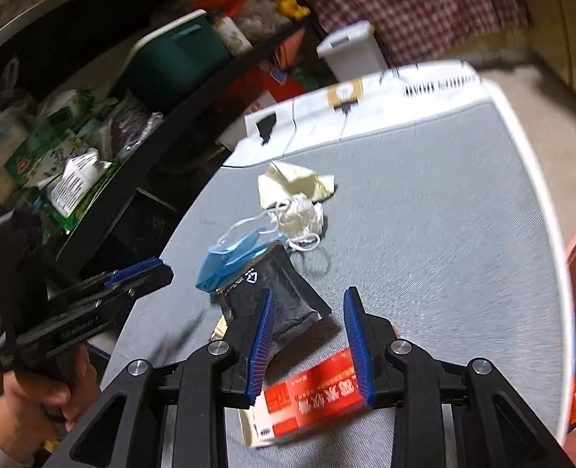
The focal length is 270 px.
I need the depth offset of the spot at pixel (132, 256) relative to the spot at pixel (117, 389), please. (in inches)
approximately 17.2 in

Between the spot at pixel (352, 461) and the spot at pixel (434, 97), which is at greater depth?
the spot at pixel (434, 97)

What's the depth to the red packet at (308, 402), in inches?
approximately 5.3 in

I'd like the distance from the camera to the spot at pixel (202, 140). (in inches)
approximately 24.8 in

How far back from the lens is the spot at pixel (173, 389), in inches?
approximately 2.5 in

Along the viewing direction, how far away is the spot at pixel (392, 45), in inches?
approximately 31.7 in

